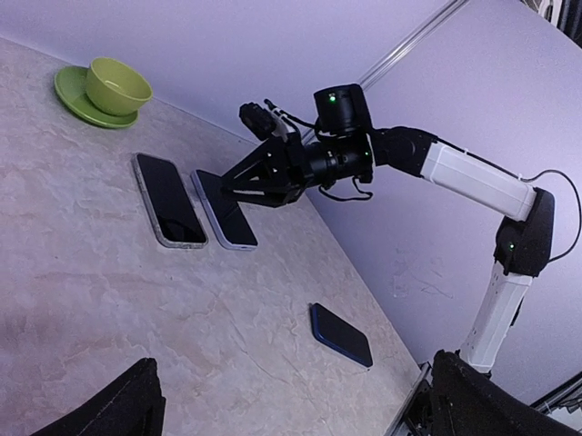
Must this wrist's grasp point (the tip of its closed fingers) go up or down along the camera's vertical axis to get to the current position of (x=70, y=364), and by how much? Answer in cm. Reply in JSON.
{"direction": "down", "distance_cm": 5.6}

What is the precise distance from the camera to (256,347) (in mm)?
347

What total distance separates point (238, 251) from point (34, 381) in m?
0.328

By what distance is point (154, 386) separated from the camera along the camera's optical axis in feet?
0.298

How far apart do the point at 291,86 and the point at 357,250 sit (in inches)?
18.65

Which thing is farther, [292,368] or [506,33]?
[506,33]

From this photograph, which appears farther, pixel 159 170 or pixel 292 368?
pixel 159 170

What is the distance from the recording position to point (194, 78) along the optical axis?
0.621 metres

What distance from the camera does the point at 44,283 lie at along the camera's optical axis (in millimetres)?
200

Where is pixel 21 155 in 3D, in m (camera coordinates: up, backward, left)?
(0.065, -0.246, 0.281)

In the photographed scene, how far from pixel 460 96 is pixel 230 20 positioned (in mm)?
621

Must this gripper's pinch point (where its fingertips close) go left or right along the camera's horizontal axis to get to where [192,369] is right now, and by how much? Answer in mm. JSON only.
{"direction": "left", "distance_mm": 92}

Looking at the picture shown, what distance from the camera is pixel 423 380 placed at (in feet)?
2.022

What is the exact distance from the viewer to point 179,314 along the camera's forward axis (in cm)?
29.6

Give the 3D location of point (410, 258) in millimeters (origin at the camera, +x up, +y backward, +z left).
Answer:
(-103, -788, -306)

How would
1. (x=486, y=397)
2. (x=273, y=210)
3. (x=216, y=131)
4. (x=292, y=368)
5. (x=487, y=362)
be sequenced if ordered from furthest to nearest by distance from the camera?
(x=216, y=131) → (x=273, y=210) → (x=487, y=362) → (x=292, y=368) → (x=486, y=397)

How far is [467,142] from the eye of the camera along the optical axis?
2.415 feet

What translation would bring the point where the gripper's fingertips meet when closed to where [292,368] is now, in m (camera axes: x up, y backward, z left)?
(-0.132, -0.270, 0.001)

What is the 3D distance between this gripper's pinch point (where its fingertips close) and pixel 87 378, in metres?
0.186

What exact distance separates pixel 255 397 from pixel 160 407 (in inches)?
9.01

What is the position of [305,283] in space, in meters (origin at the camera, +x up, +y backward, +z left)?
(-0.111, -0.537, -0.022)

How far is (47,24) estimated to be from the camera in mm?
348

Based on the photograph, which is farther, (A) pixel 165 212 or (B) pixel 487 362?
(B) pixel 487 362

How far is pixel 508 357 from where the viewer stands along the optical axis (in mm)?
613

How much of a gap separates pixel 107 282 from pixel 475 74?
946mm

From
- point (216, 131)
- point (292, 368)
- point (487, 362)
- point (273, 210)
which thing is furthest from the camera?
point (216, 131)

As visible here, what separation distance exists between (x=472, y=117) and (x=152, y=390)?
2.926ft
